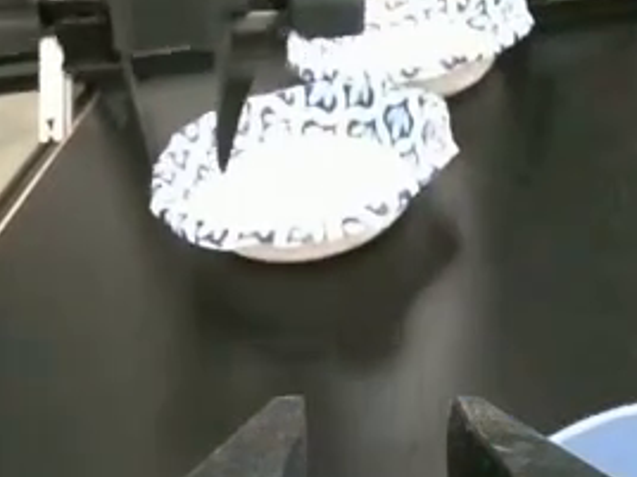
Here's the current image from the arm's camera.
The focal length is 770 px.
(1) Which is the far one, the surface at (86,100) or the surface at (207,471)?
Solution: The surface at (86,100)
(2) Next: the surface at (29,459) or the surface at (462,278), which is closer to the camera?
Solution: The surface at (29,459)
(3) How much more remote from the camera is the surface at (10,148) than the surface at (338,302)?
Solution: 198.4 centimeters
(4) Any idea how far the surface at (65,333) is from the surface at (10,148)?
Solution: 214.8 centimeters
(5) Let me know the depth of the surface at (65,333).
Solution: 41.6 centimeters
